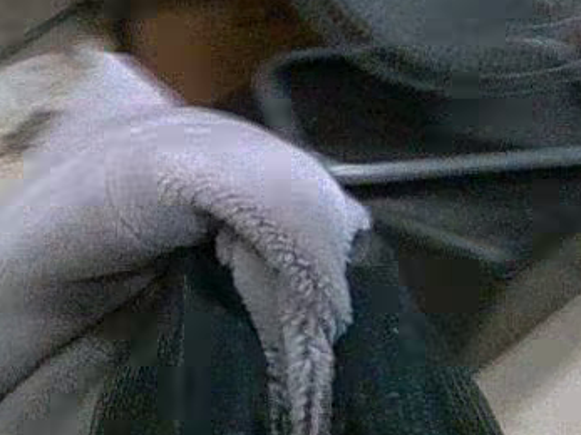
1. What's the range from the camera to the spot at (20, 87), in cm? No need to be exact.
106
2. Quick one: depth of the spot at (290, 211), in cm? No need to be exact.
7
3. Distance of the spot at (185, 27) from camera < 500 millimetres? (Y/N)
N
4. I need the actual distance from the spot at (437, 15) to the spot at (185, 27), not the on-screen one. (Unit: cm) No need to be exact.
46
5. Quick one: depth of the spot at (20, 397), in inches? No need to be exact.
4
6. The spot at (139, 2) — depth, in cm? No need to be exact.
92
